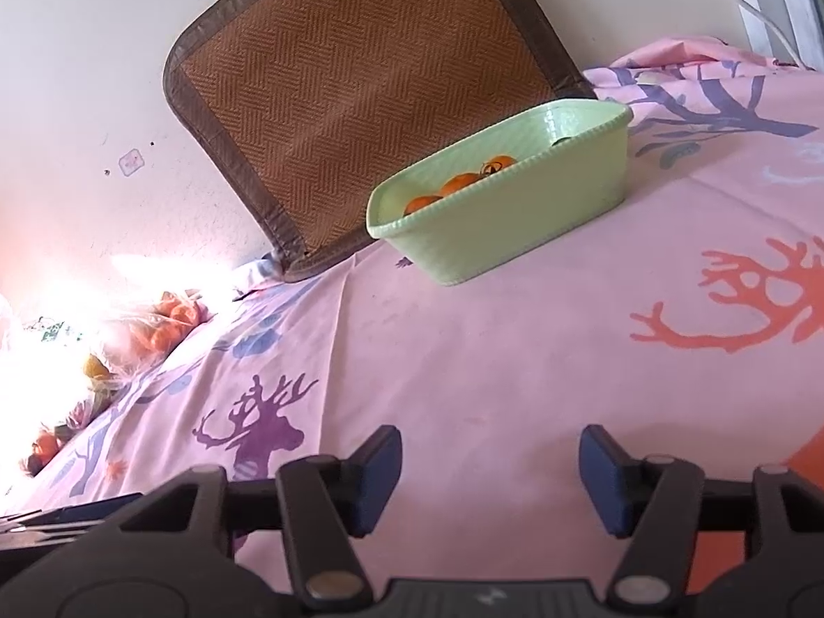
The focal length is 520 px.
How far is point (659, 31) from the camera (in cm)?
52.5
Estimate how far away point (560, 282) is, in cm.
26.2
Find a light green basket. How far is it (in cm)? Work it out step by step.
Location: (560, 186)
Edges: (392, 245), (626, 132)
Span in the image = √((626 − 392)² + (245 − 132)²) = 260 px
Actual span ≈ 14.7 cm
Distance from the camera = focal length × actual span ÷ span in the image = 520 × 14.7 ÷ 260 = 29.4 cm
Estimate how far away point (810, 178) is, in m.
0.237
